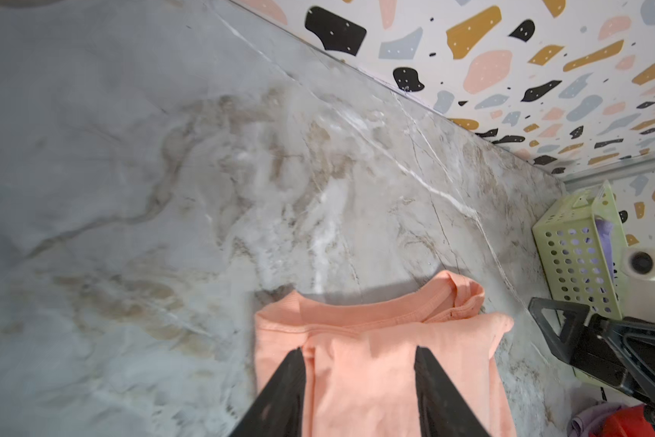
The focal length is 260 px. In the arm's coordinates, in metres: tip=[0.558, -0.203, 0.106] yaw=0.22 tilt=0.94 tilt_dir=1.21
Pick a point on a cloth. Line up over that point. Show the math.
Cloth: at (357, 343)
Going straight down, the gripper lands at: (284, 341)
Gap right in the picture ≈ 0.046 m
Gap up in the picture ≈ -0.004 m
Picture right, in the arm's axes = (cos(yaw), sin(yaw)) = (cos(0.22), sin(0.22)) = (0.976, 0.218)
Picture up, in the arm's axes = (-sin(yaw), cos(yaw)) = (-0.218, 0.976)
Move = gap right × picture right + gap up × picture up = 0.046 × (0.976, 0.218) + (-0.004) × (-0.218, 0.976) = (0.046, 0.006) m
New position = tip + move = (0.558, -0.203) + (0.046, 0.006) = (0.604, -0.197) m
Length of the move = √(0.046² + 0.006²) = 0.046 m
Lined up already (within 0.02 m)? 0.046 ≥ 0.02, so no
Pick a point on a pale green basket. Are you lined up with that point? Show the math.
Pale green basket: at (565, 231)
Going straight down, the gripper lands at: (284, 341)
Gap right in the picture ≈ 0.418 m
Gap up in the picture ≈ 0.110 m
Picture right, in the arm's axes = (cos(yaw), sin(yaw)) = (cos(0.22), sin(0.22)) = (0.976, 0.218)
Picture up, in the arm's axes = (-sin(yaw), cos(yaw)) = (-0.218, 0.976)
Move = gap right × picture right + gap up × picture up = 0.418 × (0.976, 0.218) + 0.110 × (-0.218, 0.976) = (0.384, 0.198) m
New position = tip + move = (0.558, -0.203) + (0.384, 0.198) = (0.942, -0.005) m
Length of the move = √(0.384² + 0.198²) = 0.432 m
Lined up (within 0.02 m)? 0.432 ≥ 0.02, so no
